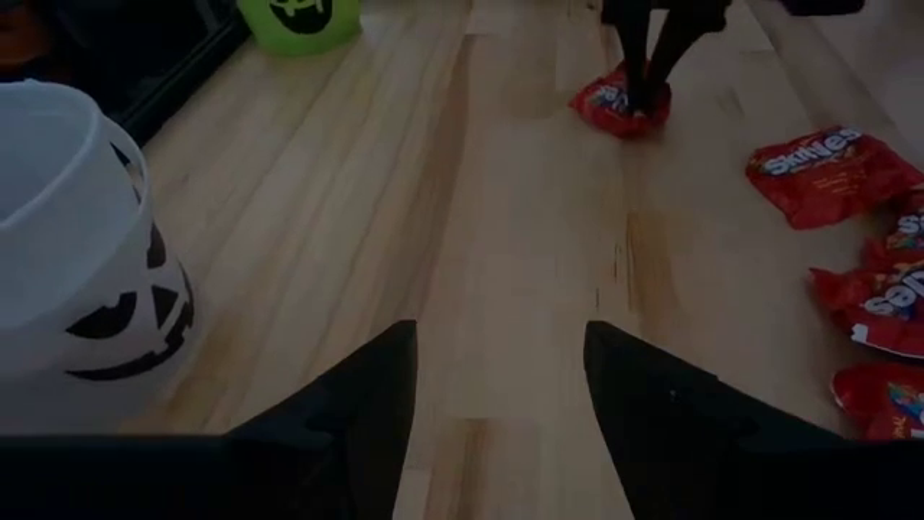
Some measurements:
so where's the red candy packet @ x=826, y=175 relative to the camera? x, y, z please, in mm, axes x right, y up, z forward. (215, 53, 276)
